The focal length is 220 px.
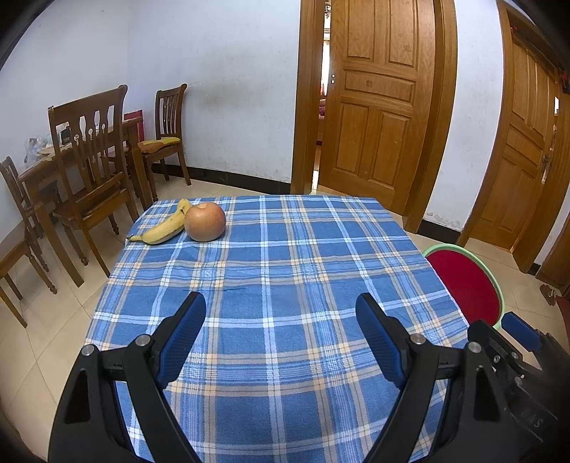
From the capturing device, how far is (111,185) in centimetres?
78.8

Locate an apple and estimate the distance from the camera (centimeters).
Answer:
[206,221], 33.3 centimeters

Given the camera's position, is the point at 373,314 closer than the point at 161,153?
Yes

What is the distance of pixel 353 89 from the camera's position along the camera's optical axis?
1290mm

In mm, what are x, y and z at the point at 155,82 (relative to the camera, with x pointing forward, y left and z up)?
(1417, 1197, 1439)

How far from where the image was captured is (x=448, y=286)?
441mm

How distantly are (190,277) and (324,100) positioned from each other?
1763mm

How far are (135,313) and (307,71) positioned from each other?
4.716ft

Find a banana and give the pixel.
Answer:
[162,230]

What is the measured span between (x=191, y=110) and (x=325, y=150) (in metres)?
1.183

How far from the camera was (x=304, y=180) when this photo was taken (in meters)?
1.549

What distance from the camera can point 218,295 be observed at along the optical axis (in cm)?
27.7

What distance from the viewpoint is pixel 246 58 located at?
1131mm

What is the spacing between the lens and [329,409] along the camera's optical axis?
0.165 meters

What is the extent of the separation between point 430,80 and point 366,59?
47.7cm

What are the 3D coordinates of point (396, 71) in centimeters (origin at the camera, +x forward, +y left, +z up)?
(102.6, -77.4, 111.6)

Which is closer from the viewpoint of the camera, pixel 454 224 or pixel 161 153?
pixel 454 224

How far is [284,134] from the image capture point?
139.0cm
